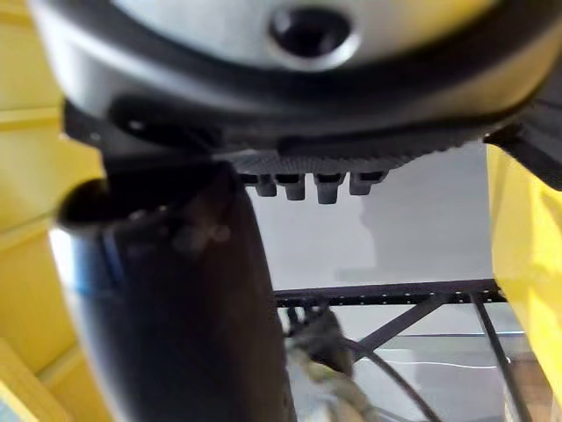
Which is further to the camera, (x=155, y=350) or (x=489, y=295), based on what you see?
(x=489, y=295)

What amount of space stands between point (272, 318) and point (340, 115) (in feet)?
0.17

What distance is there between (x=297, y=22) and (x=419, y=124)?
3.5 centimetres

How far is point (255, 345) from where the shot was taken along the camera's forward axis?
60 millimetres

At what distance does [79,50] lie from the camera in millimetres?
51

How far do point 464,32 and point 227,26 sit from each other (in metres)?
0.05

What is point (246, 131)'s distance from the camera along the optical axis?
0.06 meters

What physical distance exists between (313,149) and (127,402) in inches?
2.65

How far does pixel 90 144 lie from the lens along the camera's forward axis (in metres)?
0.06

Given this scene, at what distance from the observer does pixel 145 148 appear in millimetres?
63

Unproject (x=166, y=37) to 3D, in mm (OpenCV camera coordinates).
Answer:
(-23, -34, 50)

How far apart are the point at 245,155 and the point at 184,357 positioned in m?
0.05

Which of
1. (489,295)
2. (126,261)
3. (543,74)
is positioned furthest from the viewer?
(489,295)

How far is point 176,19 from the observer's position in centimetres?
4.9

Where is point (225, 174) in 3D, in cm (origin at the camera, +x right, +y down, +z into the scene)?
(-1.5, -1.0, 6.7)

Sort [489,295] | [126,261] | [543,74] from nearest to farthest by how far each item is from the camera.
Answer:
[126,261], [543,74], [489,295]

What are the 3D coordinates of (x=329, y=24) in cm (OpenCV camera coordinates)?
(0.8, -3.6, 5.0)

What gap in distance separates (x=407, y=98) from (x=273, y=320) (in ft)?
0.20

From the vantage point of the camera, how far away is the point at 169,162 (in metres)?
0.06

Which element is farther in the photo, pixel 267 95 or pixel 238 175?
pixel 238 175

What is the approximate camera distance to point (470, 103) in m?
0.06

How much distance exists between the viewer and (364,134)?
0.212 ft

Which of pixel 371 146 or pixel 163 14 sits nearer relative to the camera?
pixel 163 14
